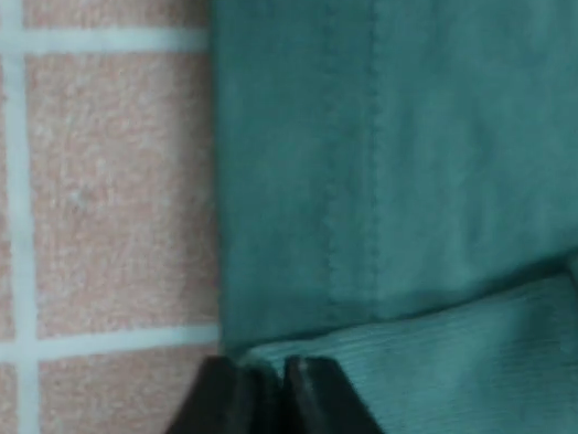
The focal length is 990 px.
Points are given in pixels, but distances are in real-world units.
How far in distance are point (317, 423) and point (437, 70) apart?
0.054 metres

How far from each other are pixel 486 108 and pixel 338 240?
2.6 cm

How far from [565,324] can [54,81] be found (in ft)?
0.254

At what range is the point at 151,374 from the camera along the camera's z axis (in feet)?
0.444

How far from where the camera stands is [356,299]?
0.136 meters

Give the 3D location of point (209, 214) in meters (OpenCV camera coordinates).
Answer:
(-0.011, 0.000, 0.132)

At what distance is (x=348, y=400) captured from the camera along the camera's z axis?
104 millimetres

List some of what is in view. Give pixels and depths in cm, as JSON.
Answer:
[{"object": "stitched hem", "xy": [352, 104], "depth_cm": 13.0}]

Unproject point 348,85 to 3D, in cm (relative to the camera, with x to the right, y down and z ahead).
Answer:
(0.8, -1.7, 12.9)

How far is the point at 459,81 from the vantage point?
13.2cm

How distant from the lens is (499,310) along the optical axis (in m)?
0.140

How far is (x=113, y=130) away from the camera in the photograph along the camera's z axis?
0.413ft

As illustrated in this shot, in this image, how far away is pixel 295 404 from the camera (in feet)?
0.336

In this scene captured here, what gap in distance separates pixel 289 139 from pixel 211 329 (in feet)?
0.093

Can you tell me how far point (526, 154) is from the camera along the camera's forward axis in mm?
136
